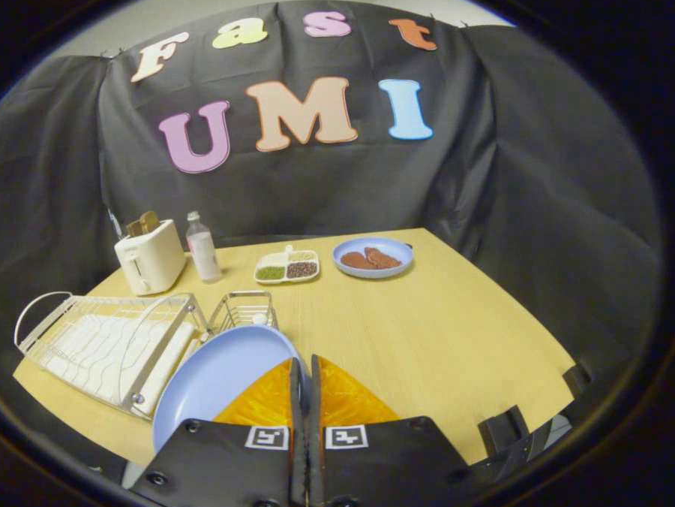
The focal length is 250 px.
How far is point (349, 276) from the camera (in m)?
0.524
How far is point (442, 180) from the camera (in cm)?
70.7
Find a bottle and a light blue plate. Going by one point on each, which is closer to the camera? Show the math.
Bottle: pixel (199, 233), depth ≈ 51.8 cm
Light blue plate: pixel (391, 247), depth ≈ 58.7 cm
Comparison: 51.8 < 58.7
Closer: bottle
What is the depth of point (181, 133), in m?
0.695
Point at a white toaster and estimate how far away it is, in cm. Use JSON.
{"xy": [151, 258], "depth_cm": 49.7}
